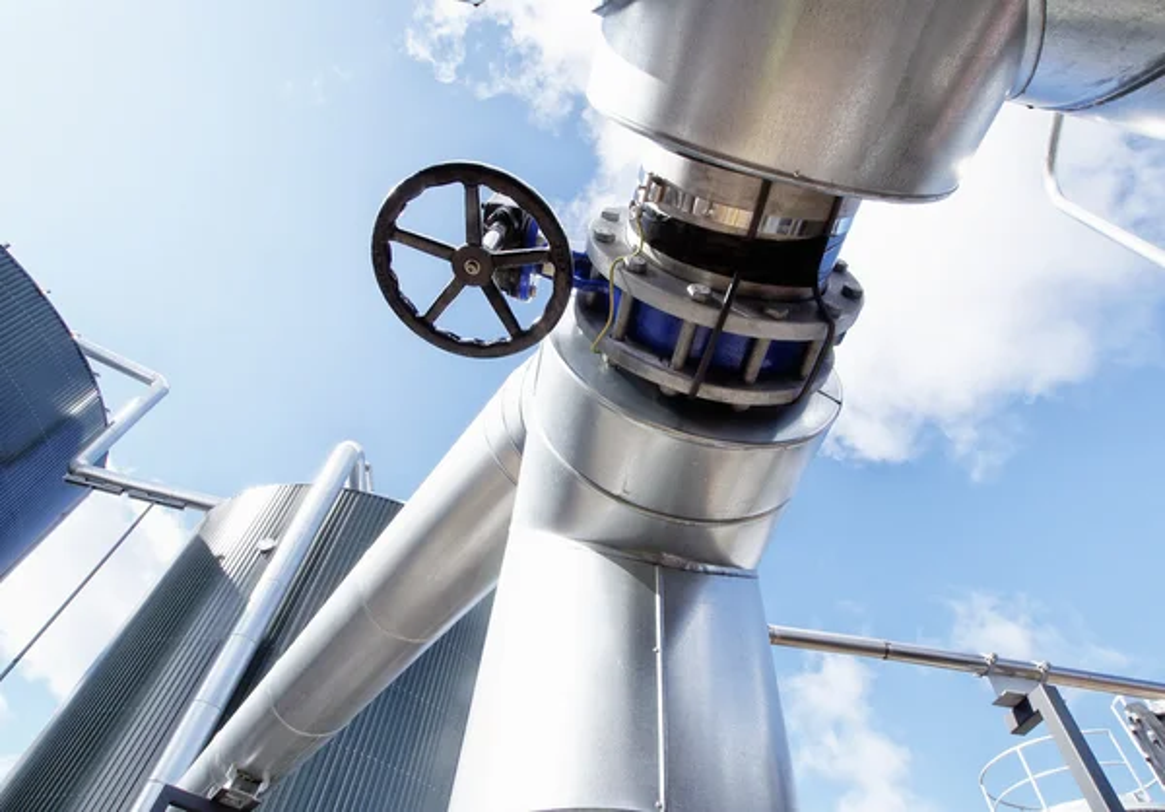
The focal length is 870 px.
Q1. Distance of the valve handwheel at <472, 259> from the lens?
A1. It's 1.32 metres away.

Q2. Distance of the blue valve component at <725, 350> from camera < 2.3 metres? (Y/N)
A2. Y

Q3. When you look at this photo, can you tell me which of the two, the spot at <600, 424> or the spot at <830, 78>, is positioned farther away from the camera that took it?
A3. Farther: the spot at <600, 424>

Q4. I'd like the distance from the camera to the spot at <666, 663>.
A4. Close to 1.12 metres.

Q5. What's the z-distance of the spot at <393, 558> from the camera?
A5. It's about 1.64 metres away.

